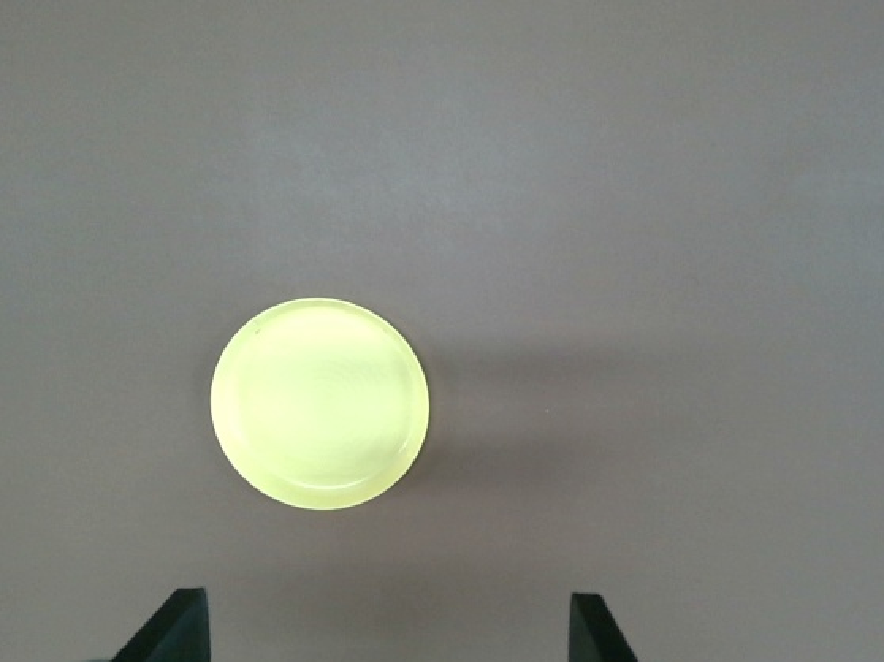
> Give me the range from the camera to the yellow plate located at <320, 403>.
536 mm
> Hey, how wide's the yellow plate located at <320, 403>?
186 mm
